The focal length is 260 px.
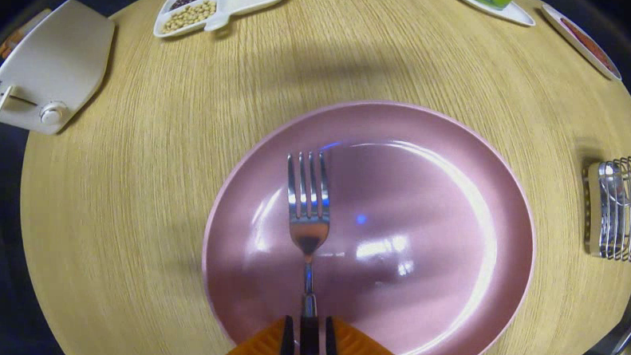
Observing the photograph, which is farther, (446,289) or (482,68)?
(482,68)

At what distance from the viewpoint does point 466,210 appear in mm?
157

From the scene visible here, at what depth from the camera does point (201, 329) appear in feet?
0.544

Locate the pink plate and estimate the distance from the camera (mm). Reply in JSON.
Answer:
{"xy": [480, 182], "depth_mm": 152}

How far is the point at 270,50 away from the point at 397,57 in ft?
0.352

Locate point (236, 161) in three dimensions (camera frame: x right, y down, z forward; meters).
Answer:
(-0.057, -0.015, 0.185)

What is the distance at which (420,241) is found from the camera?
15.9 centimetres

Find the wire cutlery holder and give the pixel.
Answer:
(628, 210)

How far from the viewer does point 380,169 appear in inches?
6.63

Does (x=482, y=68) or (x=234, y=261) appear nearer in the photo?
(x=234, y=261)

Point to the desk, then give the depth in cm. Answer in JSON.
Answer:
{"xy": [130, 182], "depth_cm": 19.4}

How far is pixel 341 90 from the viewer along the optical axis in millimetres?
190

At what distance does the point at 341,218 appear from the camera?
0.166 m

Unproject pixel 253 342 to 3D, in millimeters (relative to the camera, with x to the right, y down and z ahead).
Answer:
(-30, 88, 97)

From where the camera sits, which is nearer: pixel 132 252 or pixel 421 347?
pixel 421 347

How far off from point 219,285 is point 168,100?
188mm

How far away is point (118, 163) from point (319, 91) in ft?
0.648

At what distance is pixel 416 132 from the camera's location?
6.41 inches

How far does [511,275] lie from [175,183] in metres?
0.263

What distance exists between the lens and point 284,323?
122 mm
